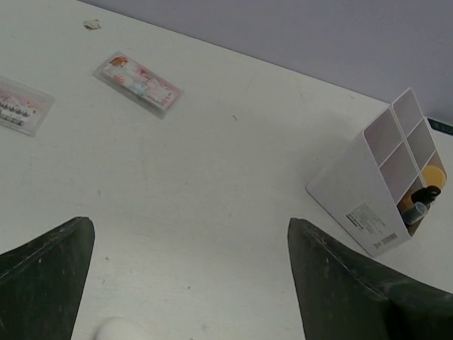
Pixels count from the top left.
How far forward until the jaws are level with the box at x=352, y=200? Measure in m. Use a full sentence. The fingertips would come level with the box at x=352, y=200 after a forward move of 0.242 m.
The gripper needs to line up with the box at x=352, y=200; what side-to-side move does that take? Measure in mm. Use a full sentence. The side offset from the fingertips to the box at x=352, y=200 works out to 209 mm to the right.
